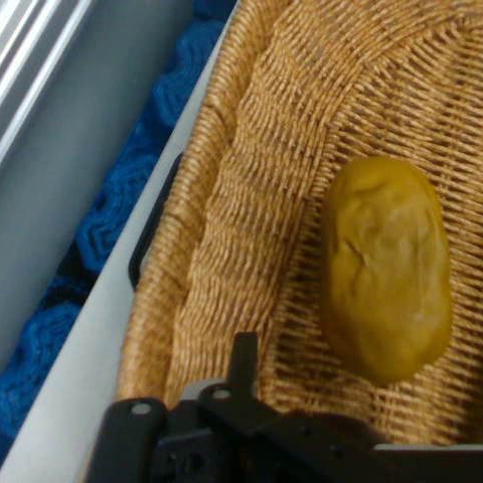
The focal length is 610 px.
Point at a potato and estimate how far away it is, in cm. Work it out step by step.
Pixel: (385, 268)
Opposite edges: (385, 157), (385, 386)
Size in pixels = 386 − 157 = 229 px
True size ≈ 9.2 cm
Distance from the camera = focal length × true size ÷ size in pixels = 610 × 9.2 ÷ 229 = 24.5 cm
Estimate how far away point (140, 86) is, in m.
0.612
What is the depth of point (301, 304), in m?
0.283
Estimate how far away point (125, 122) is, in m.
0.607
